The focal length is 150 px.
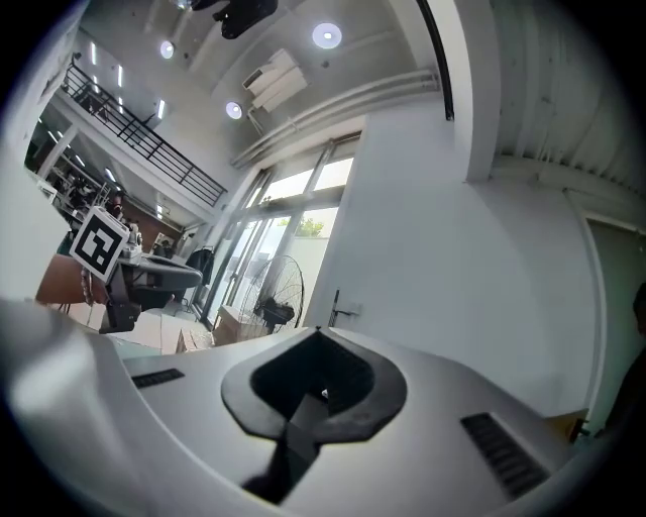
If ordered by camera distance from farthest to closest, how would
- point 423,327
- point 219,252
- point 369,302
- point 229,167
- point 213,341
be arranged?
point 229,167 → point 219,252 → point 213,341 → point 369,302 → point 423,327

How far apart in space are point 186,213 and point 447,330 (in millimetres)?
6430

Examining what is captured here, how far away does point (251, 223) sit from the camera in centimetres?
340.8

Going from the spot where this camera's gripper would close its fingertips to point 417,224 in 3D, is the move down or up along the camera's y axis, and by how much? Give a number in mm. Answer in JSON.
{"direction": "up", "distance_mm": 266}

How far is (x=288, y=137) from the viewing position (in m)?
3.77

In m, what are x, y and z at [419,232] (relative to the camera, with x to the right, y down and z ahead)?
(0.734, -0.147, 0.993)

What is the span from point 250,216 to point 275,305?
10.132ft

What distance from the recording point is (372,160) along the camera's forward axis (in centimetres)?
160.7

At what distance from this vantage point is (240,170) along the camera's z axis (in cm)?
524.1

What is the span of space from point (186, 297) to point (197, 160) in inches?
175.47

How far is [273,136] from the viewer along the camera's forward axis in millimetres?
3817

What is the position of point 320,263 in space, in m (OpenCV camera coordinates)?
(0.014, 0.123, 1.821)

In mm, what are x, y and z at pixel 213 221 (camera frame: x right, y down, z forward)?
(-3376, -995, 4245)

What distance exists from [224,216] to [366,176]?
169.91 inches

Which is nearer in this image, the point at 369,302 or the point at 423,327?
the point at 423,327

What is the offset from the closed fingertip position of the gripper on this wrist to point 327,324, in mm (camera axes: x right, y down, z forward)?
(68, 475, 948)

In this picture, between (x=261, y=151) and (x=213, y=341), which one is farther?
(x=261, y=151)

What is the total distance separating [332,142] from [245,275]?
3.48m

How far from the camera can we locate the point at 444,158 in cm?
110.8

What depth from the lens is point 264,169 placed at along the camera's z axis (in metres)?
4.85

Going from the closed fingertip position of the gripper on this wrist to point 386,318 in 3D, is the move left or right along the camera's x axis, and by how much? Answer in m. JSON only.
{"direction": "right", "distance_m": 0.433}

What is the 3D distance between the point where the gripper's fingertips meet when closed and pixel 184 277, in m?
0.20

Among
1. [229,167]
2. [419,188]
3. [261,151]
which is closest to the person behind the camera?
[419,188]

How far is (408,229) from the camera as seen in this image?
1050 mm

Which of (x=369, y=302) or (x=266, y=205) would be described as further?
(x=266, y=205)

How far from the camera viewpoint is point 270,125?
3.92m

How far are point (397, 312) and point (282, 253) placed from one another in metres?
1.78
